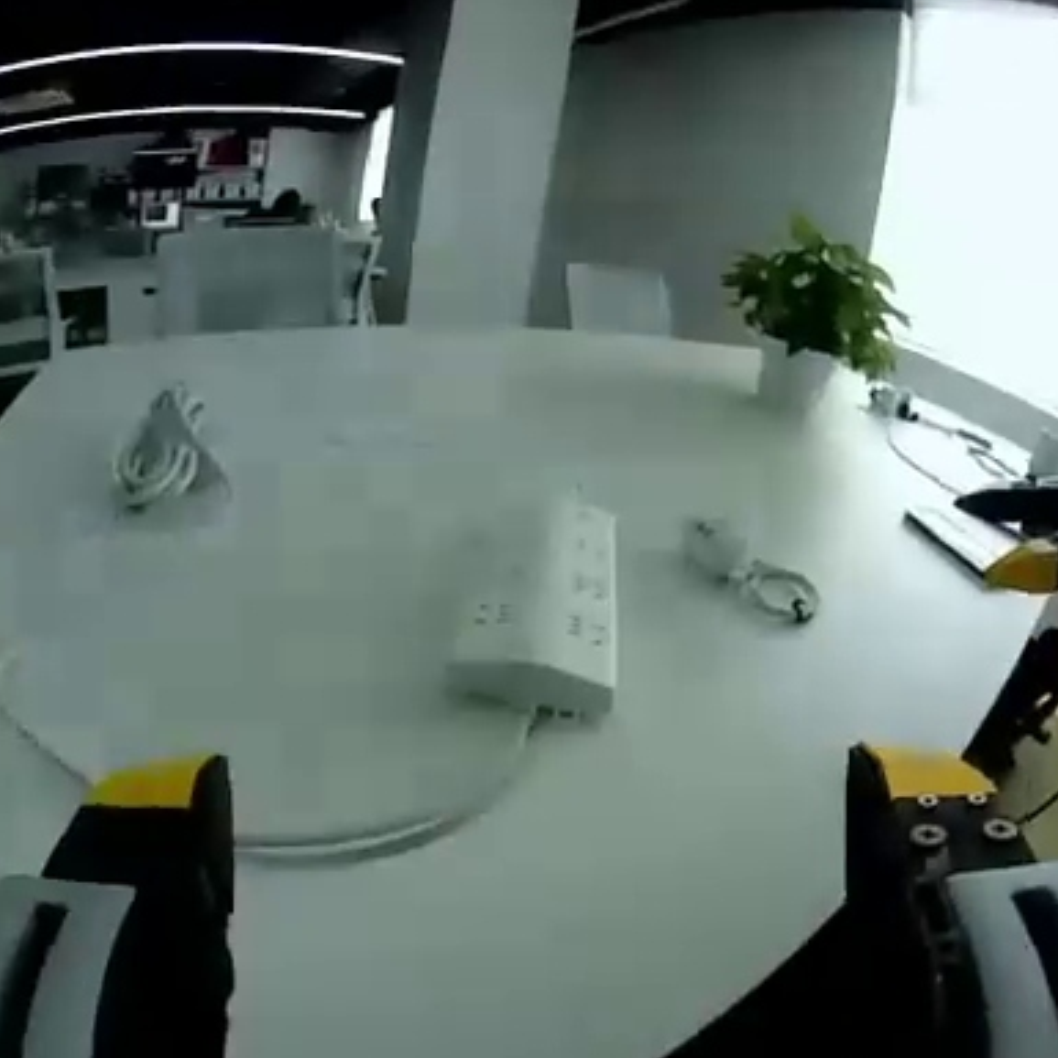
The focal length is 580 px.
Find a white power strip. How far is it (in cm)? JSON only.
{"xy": [534, 647], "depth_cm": 29.9}
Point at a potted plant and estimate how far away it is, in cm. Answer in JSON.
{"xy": [814, 295], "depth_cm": 87.4}
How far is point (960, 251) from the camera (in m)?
1.63
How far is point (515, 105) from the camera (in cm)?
240.3
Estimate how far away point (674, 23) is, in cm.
242.2
